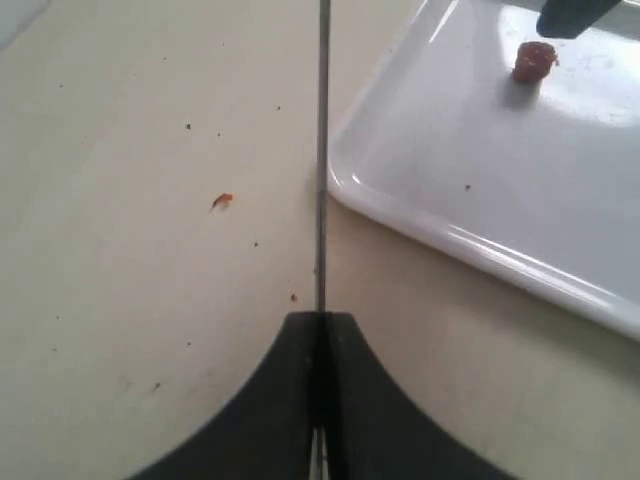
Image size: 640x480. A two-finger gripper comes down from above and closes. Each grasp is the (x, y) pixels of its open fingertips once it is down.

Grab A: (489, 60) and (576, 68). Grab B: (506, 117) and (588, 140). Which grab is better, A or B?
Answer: A

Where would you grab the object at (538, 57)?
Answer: [[494, 58], [570, 77]]

